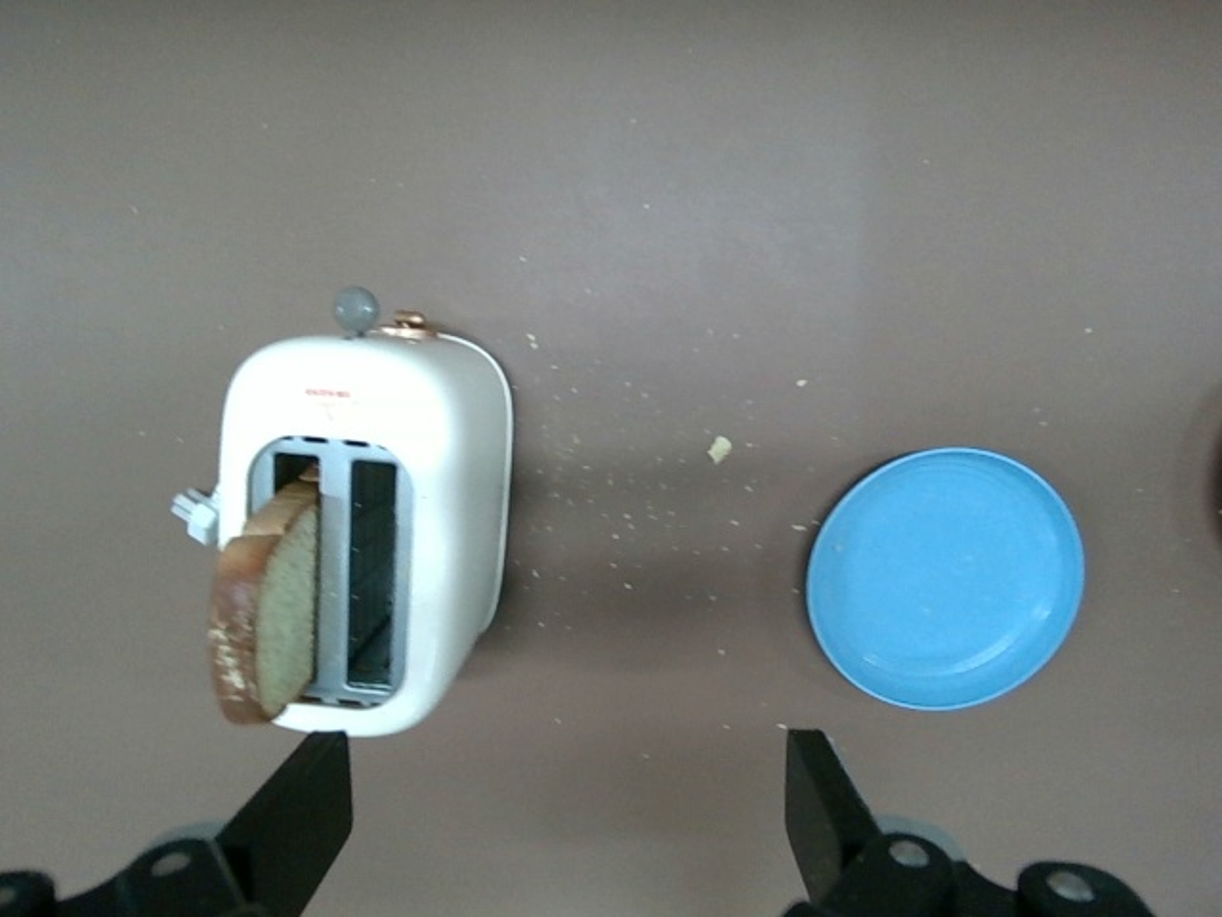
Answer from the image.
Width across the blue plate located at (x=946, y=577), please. Somewhere near 19.9 cm.
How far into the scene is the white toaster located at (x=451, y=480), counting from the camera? Depth: 39.2 cm.
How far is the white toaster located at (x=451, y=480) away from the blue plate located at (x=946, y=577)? Around 37.5 cm, point to point.
